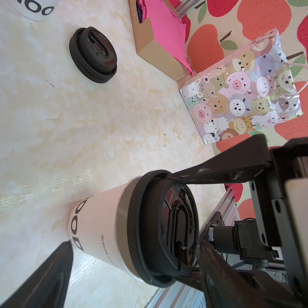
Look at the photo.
Distance of the upright cup located at 98,234 from the lens?
A) 0.157 metres B) 0.331 metres
Answer: A
Which way should I jog the tool to line it up with the upright cup located at 98,234, left or right?
A) right B) left
Answer: B
How far in front of the tool tip does the lid located at 140,226 sit along the approach axis, ignoring sideways offset?
A) 0.006 metres B) 0.003 metres C) 0.028 metres D) 0.013 metres
Answer: C
